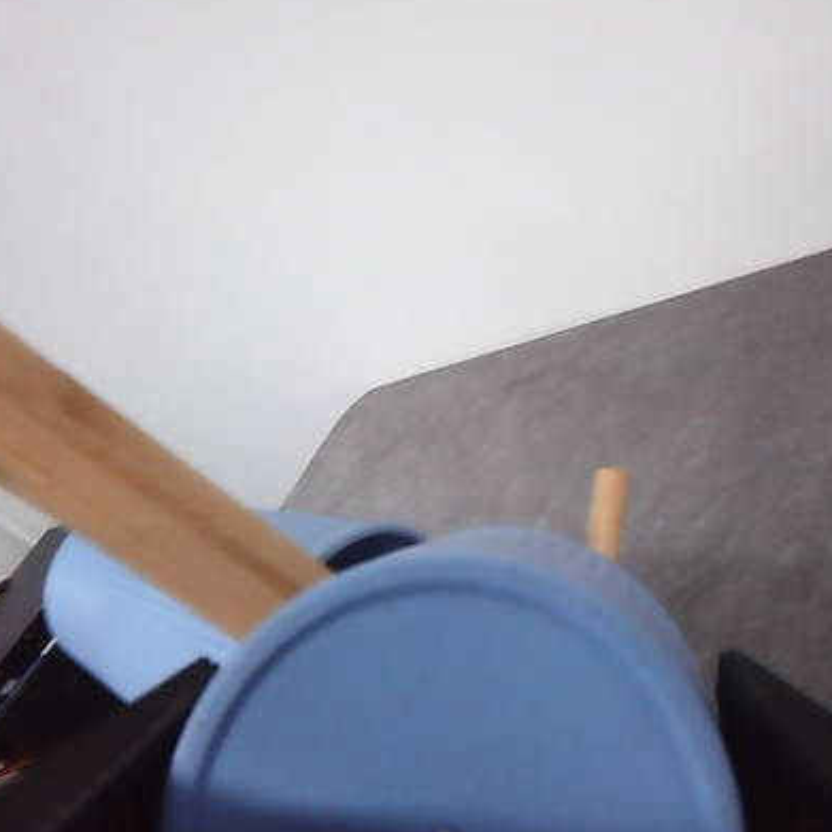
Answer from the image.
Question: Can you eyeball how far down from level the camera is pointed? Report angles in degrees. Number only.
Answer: 21

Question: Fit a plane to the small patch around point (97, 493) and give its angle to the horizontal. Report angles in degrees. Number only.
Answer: 87

